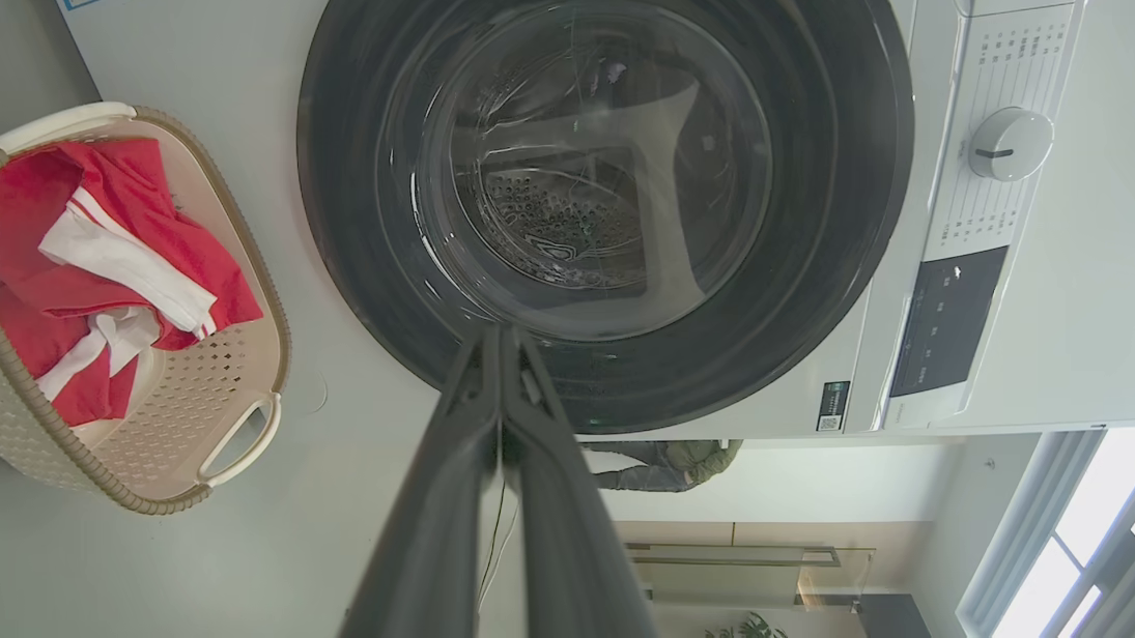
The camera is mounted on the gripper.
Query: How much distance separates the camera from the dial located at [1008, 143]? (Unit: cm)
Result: 29
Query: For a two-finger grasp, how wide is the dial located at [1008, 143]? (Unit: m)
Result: 0.05
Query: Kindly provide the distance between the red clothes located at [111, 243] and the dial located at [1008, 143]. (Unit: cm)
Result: 54
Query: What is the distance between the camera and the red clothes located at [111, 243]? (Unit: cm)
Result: 30
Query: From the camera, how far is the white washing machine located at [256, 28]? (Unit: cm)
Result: 32
